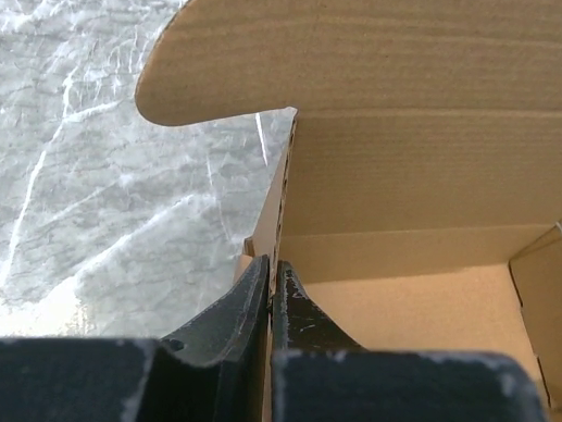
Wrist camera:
Is pixel (x=70, y=299) farther from the camera than pixel (x=347, y=284), or is it the other way around?
pixel (x=347, y=284)
Which is farther from the spot the photo was taken from, pixel (x=463, y=249) or pixel (x=489, y=172)?
pixel (x=463, y=249)
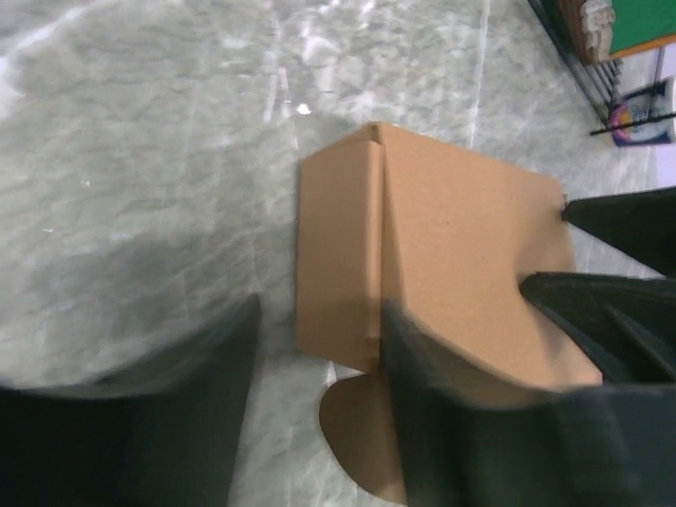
Is pixel (x=171, y=109) farther from the camera than pixel (x=341, y=121), or is it the other way around?
pixel (x=341, y=121)
Which is farther from the spot the photo was taken from, pixel (x=424, y=286) or pixel (x=271, y=492)?
pixel (x=271, y=492)
